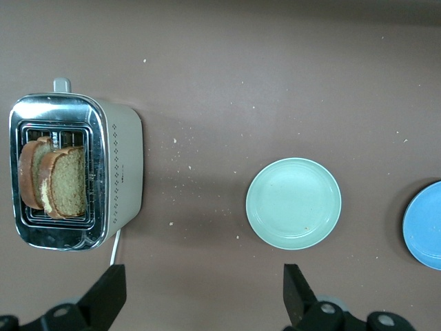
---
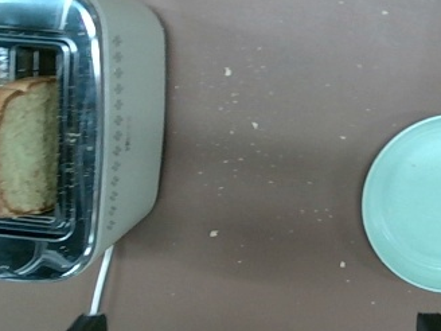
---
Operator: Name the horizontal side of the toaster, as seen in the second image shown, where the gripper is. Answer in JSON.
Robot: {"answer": "right"}
